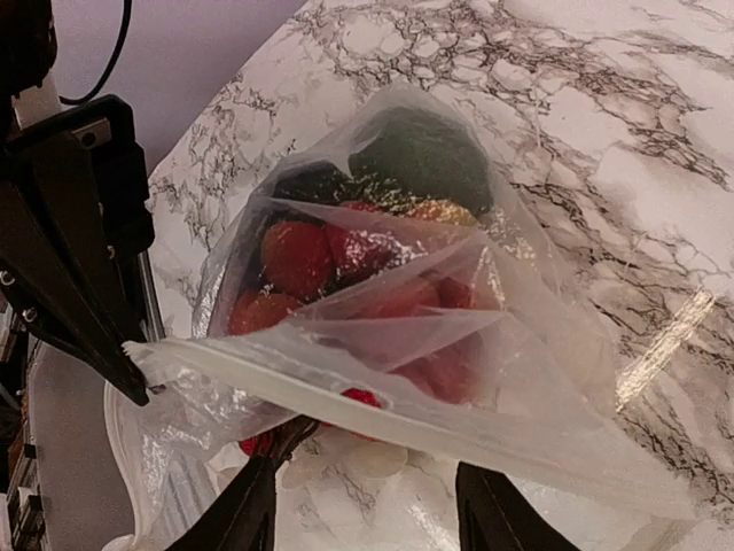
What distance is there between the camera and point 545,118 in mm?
218

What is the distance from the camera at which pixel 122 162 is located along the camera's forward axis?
13.6 cm

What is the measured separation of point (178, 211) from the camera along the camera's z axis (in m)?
0.434

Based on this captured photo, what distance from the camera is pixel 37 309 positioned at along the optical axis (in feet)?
0.355

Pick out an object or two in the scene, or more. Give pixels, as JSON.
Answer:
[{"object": "zip strip", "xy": [390, 425]}]

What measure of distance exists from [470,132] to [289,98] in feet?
0.737

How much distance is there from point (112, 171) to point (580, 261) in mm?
220

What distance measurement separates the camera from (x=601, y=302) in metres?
0.169

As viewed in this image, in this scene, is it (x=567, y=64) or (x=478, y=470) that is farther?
(x=567, y=64)

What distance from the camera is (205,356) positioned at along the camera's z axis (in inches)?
3.13

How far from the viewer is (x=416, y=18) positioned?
32.3 cm

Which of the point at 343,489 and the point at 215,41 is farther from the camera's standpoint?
the point at 215,41

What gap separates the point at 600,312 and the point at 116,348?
0.197 meters

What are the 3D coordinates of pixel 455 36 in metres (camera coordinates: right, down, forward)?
(0.083, -0.198, 0.286)

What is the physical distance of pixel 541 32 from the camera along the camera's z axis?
24.0 cm

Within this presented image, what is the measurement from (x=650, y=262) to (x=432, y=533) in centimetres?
17.6

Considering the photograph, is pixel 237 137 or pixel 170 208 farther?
pixel 170 208

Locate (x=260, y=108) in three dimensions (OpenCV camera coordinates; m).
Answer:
(-0.109, -0.185, 0.412)
